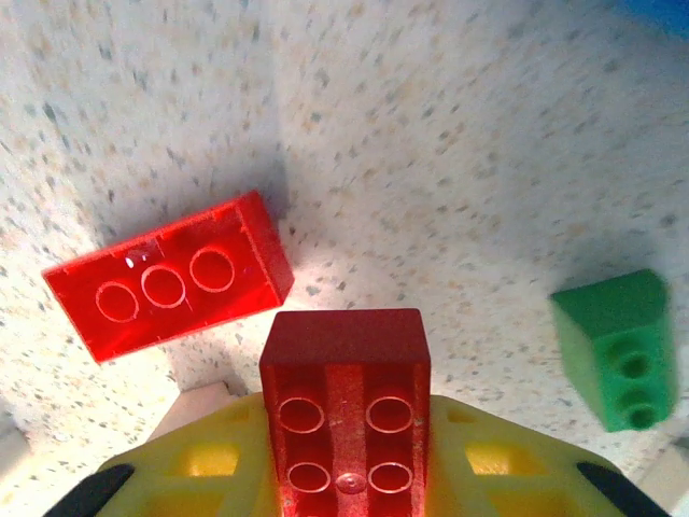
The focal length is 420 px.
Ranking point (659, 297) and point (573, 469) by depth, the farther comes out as point (659, 297).
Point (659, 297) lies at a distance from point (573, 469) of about 8 cm.
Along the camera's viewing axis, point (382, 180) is 13 cm out.
